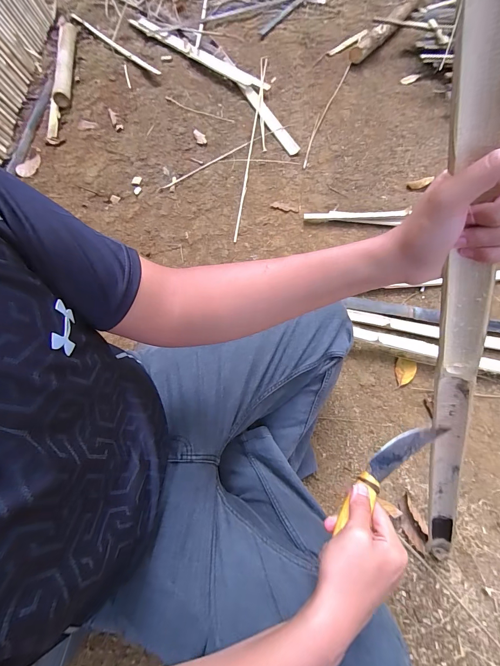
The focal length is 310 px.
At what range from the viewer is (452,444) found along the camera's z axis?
1.355 ft

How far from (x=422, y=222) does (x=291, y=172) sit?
3.004ft

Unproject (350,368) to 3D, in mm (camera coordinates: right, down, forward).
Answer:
(247, 89, 763)

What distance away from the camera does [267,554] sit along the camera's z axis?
1.371 ft

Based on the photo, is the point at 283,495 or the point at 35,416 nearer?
the point at 35,416

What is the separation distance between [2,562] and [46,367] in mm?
123

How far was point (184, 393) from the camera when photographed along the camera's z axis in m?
0.503

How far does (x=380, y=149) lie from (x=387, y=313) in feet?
2.145

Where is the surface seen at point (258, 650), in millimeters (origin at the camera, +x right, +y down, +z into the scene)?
(8, 278, 270)

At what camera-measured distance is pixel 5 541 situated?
19.1 centimetres

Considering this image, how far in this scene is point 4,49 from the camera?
127.7 centimetres

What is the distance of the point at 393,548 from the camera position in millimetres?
306

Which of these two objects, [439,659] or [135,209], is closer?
[439,659]

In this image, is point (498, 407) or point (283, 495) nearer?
point (283, 495)

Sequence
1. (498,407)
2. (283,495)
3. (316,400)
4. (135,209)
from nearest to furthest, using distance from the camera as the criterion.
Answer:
(283,495), (316,400), (498,407), (135,209)

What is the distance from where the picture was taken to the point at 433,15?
3.947 feet

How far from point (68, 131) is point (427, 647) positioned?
1.802 metres

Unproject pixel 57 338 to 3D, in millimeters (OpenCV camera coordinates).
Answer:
(-154, 5, 248)

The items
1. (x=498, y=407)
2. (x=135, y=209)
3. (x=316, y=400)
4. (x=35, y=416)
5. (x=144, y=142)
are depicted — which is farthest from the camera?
(x=144, y=142)

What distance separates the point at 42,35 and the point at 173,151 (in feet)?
3.663

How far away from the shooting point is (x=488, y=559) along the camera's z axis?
0.597 m

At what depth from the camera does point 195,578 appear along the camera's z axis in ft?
1.310

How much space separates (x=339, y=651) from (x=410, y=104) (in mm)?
1532
